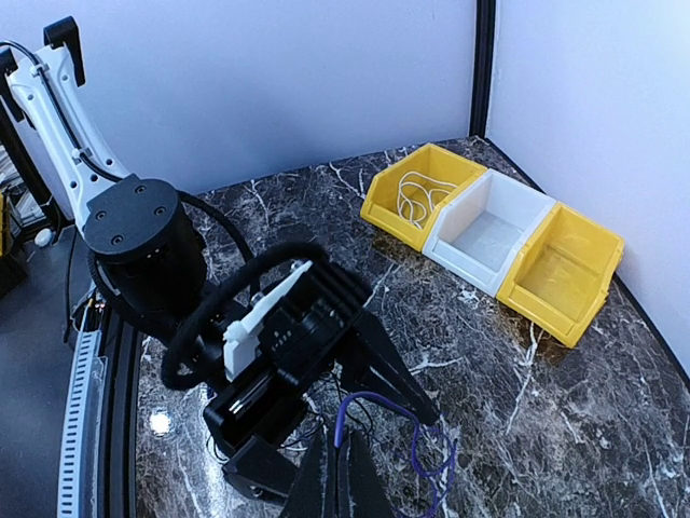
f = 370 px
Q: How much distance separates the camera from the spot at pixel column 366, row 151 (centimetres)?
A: 80.2 cm
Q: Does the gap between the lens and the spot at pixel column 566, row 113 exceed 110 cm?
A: Nope
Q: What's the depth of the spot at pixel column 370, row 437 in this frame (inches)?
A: 14.3 in
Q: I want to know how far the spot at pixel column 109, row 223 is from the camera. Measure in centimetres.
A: 17.4 cm
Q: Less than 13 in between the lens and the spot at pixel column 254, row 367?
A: Yep
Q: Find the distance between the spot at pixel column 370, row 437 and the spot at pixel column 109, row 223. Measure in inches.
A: 12.7 in
